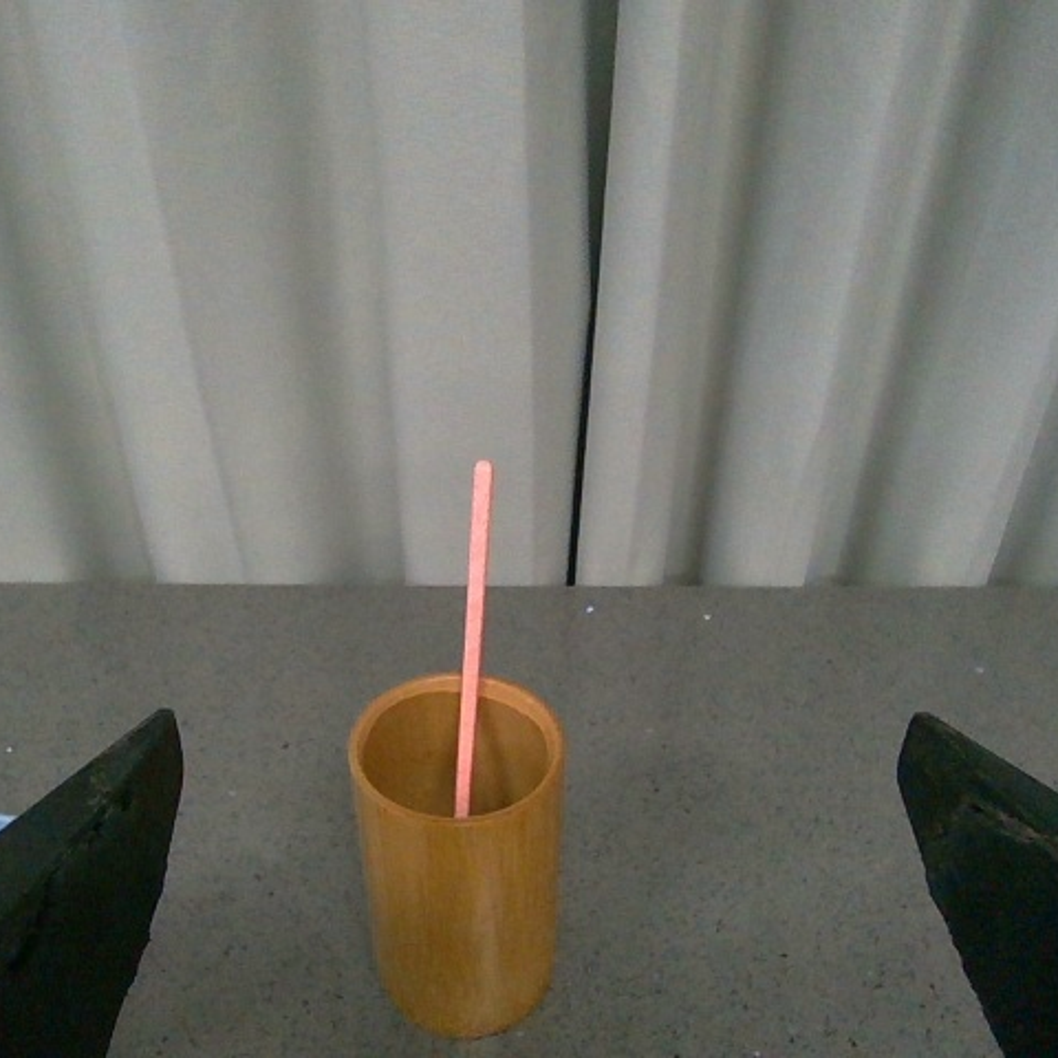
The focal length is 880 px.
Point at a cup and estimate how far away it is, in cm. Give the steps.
Pixel: (461, 891)
Edges: (362, 856), (558, 856)
Size in the image = 558 - 362 = 196 px
Physical size ≈ 7.2 cm
Depth = focal length × physical size / size in the image = 880 × 7.2 / 196 = 32.3 cm
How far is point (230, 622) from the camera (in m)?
0.615
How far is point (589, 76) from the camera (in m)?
0.512
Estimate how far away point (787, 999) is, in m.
0.369
